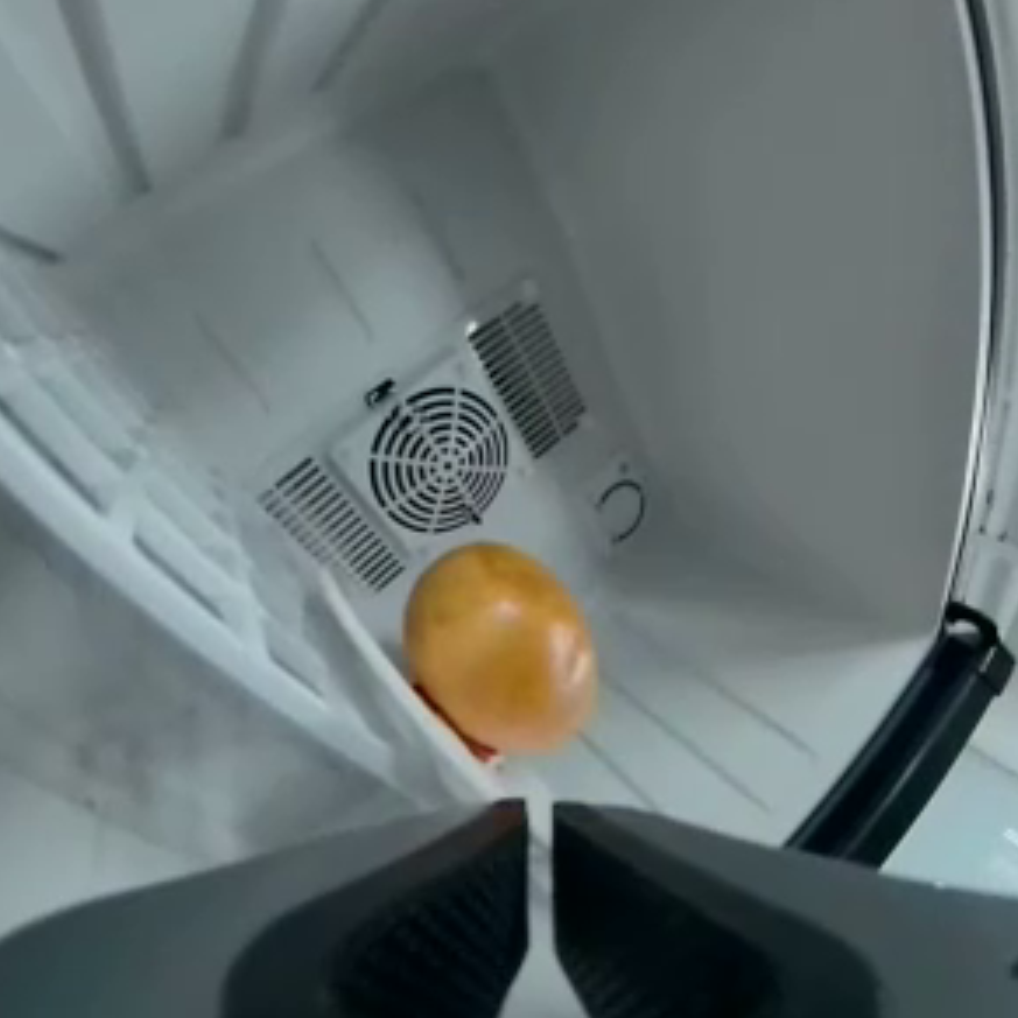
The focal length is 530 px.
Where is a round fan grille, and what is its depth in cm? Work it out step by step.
Position in the image: (446, 442)
Opposite edges: (439, 390), (439, 533)
Span in pixels = 533 − 390 = 143 px
Actual span ≈ 7.9 cm
Depth = focal length × actual span / span in pixels = 530 × 7.9 / 143 = 29.3 cm
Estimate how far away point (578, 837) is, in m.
0.09
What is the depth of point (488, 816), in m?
0.10
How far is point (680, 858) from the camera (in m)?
0.08
